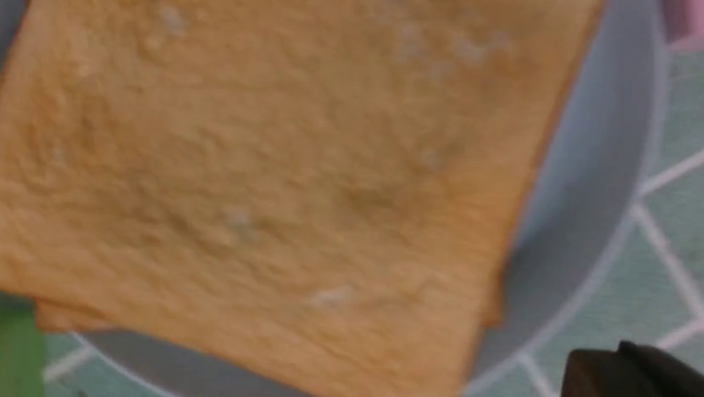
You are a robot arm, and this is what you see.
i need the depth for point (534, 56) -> 17.2 centimeters
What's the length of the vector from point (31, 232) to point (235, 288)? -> 5.0 centimeters
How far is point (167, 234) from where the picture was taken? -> 17.4 centimeters
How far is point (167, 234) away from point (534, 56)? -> 9.2 centimeters
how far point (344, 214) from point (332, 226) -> 0.4 centimeters
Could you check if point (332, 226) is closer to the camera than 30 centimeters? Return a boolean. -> true
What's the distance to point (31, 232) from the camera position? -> 17.5 centimeters
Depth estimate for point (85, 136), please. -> 18.0 centimeters
